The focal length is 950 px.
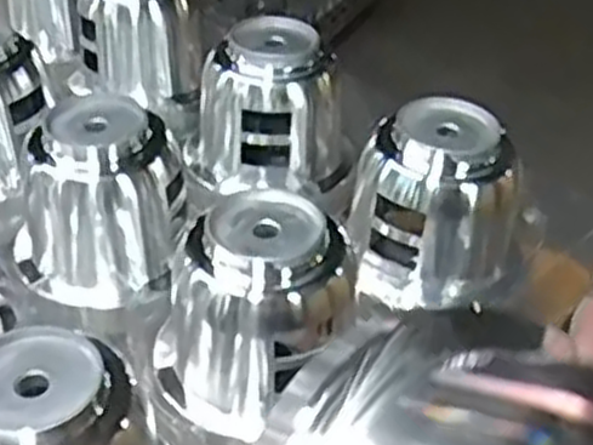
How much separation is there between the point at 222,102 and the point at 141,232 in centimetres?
8.8

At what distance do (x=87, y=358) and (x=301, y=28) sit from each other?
0.793 feet

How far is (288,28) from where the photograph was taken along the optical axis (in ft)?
1.596

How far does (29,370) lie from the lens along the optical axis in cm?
29.9

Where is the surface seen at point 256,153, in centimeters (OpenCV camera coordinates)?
(-2.0, -3.5, 48.0)

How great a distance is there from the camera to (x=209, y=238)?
13.71 inches

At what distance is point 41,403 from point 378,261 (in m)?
0.184

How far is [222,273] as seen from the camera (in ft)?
1.135

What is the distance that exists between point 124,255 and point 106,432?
13.3 centimetres

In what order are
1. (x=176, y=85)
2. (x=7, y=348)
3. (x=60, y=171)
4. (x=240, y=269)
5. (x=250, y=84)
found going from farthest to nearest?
(x=176, y=85)
(x=250, y=84)
(x=60, y=171)
(x=240, y=269)
(x=7, y=348)

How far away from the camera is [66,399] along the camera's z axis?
11.63 inches

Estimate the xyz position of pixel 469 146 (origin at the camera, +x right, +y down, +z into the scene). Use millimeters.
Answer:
(74, -32, 406)

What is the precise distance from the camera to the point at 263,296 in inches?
13.71

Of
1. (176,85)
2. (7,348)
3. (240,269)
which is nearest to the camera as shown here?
(7,348)

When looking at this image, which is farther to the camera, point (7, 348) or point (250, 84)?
point (250, 84)

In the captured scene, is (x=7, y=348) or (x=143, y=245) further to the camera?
(x=143, y=245)

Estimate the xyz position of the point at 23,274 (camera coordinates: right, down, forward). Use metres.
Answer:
(-0.125, 0.024, 0.433)

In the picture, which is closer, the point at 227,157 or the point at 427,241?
the point at 427,241

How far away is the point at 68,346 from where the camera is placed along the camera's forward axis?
12.11 inches

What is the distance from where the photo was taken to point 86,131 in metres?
0.412

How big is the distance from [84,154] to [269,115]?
104mm

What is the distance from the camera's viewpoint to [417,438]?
19.3 centimetres

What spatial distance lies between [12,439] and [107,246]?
0.150 meters
